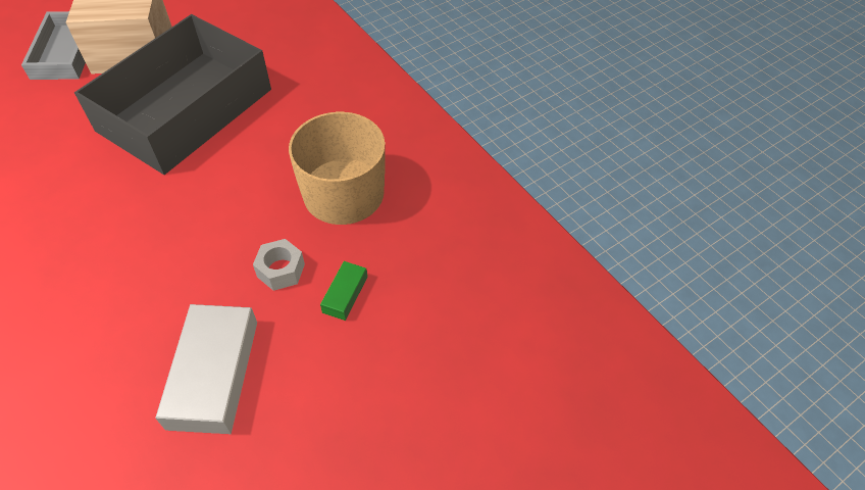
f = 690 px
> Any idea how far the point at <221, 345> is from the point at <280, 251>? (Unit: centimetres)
9
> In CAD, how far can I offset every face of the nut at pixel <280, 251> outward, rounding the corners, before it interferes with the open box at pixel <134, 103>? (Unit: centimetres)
13
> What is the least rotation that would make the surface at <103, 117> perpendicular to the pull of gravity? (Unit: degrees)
90
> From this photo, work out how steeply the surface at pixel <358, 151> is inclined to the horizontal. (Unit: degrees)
86
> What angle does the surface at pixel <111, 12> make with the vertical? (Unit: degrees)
90
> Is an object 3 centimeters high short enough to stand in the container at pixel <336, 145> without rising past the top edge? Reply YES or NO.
YES
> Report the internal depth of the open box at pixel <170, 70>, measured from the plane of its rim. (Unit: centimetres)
4
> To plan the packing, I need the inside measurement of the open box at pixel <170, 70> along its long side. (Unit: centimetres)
13
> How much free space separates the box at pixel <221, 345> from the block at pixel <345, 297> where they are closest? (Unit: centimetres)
5
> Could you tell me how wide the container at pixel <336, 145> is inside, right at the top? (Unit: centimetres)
7
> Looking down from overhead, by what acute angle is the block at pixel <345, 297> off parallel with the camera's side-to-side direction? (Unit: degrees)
70
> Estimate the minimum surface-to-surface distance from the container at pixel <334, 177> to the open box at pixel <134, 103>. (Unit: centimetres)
10
